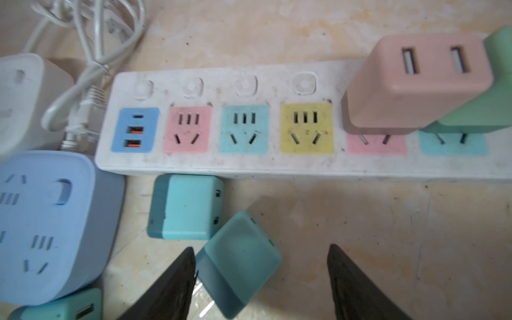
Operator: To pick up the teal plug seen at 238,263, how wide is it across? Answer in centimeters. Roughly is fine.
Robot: 5 centimeters.
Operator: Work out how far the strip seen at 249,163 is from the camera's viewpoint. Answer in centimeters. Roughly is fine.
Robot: 12 centimeters.
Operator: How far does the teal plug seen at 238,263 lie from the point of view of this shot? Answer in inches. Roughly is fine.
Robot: 4 inches.
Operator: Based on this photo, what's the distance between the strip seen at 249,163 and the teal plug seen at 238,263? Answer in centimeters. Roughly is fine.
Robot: 6 centimeters.
